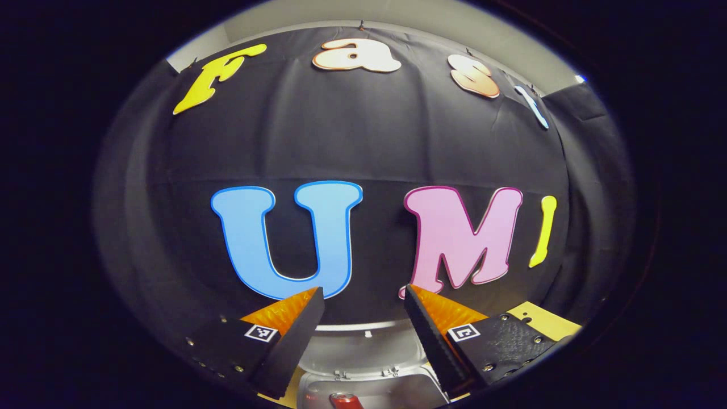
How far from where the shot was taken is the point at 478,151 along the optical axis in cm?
37.1

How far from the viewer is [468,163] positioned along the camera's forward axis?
37.2cm

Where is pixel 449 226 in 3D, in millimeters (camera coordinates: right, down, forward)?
(193, 42, 378)

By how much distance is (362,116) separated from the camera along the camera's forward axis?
1.154 ft

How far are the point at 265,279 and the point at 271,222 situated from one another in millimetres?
157

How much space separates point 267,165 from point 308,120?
0.141m

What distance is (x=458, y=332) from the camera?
0.060 metres

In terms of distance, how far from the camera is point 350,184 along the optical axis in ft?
1.172

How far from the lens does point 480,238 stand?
1.262 ft

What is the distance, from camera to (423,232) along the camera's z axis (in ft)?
1.238

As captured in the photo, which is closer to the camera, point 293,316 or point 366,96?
point 293,316

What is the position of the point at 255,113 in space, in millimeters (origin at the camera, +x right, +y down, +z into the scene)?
(-260, -264, 317)

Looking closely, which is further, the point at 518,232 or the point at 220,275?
the point at 518,232

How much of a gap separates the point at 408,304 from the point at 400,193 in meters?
0.277

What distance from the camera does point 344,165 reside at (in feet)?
1.168

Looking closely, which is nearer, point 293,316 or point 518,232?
point 293,316

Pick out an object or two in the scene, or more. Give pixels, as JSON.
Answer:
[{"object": "garbage bin", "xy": [363, 363]}, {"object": "pop can", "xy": [344, 401]}]

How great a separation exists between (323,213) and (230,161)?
0.872 ft
